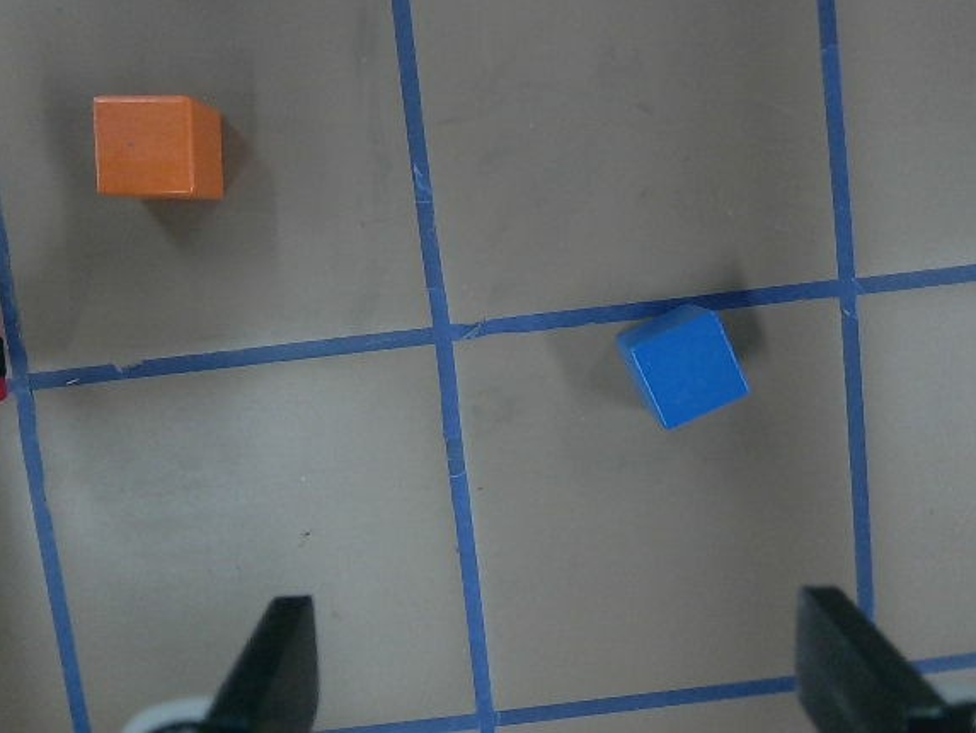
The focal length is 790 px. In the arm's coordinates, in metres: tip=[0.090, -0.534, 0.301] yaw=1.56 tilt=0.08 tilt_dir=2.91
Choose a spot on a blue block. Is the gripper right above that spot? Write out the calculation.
Blue block: pixel (680, 357)
Going straight down, the gripper lands at: (506, 404)
Error right in the image ~ 0.089 m
Error up in the image ~ 0.029 m
Image right, in the arm's axes = (cos(yaw), sin(yaw)) = (cos(1.56), sin(1.56)) = (0.011, 1.000)
Image up, in the arm's axes = (-sin(yaw), cos(yaw)) = (-1.000, 0.011)
Move = error right * image right + error up * image up = 0.089 * (0.011, 1.000) + 0.029 * (-1.000, 0.011) = (-0.028, 0.089) m
Goal = tip + move = (0.090, -0.534) + (-0.028, 0.089) = (0.062, -0.445) m
Distance to move = sqrt((-0.028)**2 + 0.089**2) = 0.093 m
Lined up (within 0.02 m)? 0.093 >= 0.02, so no
